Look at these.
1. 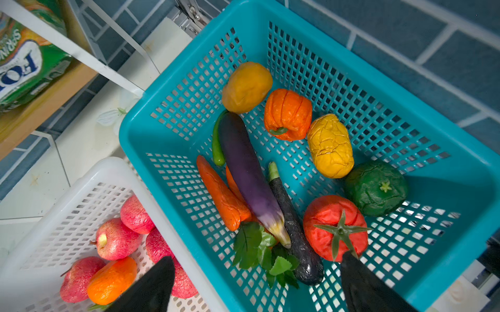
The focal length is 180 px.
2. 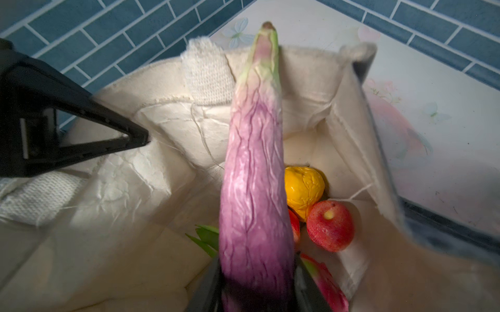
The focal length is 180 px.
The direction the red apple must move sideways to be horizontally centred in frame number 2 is left.
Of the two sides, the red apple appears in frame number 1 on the left.
